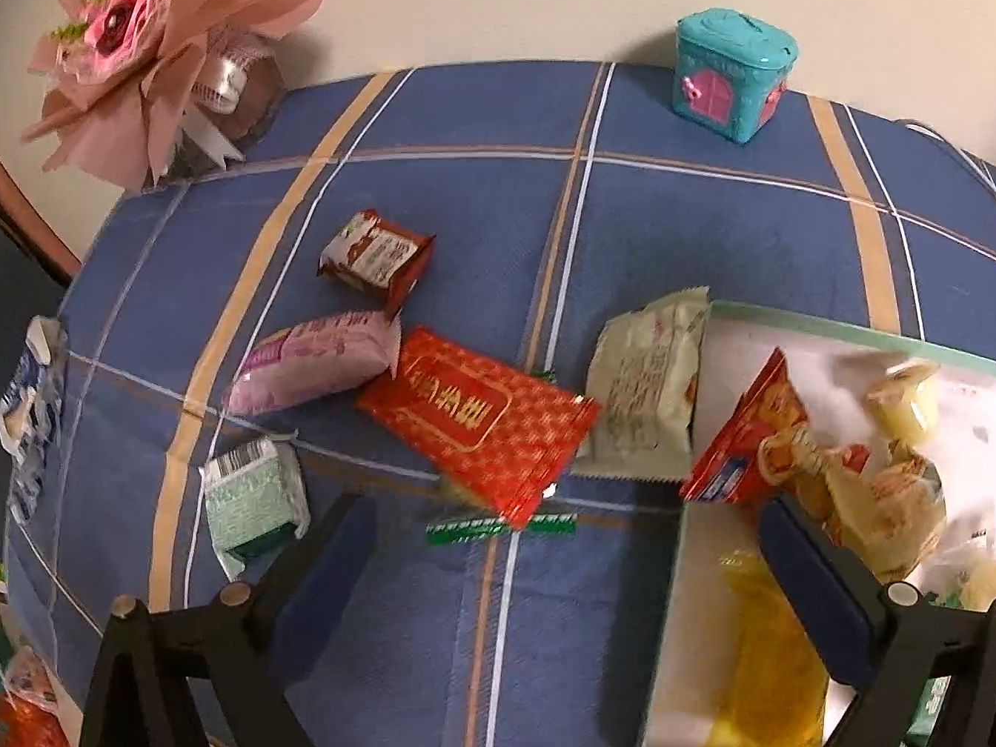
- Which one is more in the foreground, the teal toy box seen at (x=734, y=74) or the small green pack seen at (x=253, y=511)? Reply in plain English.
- For the teal toy box seen at (x=734, y=74) versus the small green pack seen at (x=253, y=511), closer to the camera is the small green pack.
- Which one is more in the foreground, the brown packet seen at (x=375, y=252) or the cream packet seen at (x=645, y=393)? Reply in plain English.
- For the brown packet seen at (x=375, y=252) versus the cream packet seen at (x=645, y=393), closer to the camera is the cream packet.
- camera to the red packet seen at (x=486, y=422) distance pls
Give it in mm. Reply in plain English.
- Along the camera's viewing axis, the red packet seen at (x=486, y=422) is 192 millimetres out.
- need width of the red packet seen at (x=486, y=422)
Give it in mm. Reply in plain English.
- Measured across, the red packet seen at (x=486, y=422) comes to 57 millimetres.
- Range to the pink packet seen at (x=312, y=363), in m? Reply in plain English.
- The pink packet seen at (x=312, y=363) appears at a camera distance of 0.199 metres.
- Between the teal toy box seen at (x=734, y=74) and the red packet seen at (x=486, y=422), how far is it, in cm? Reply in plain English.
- The distance separating the red packet seen at (x=486, y=422) and the teal toy box seen at (x=734, y=74) is roughly 28.2 centimetres.
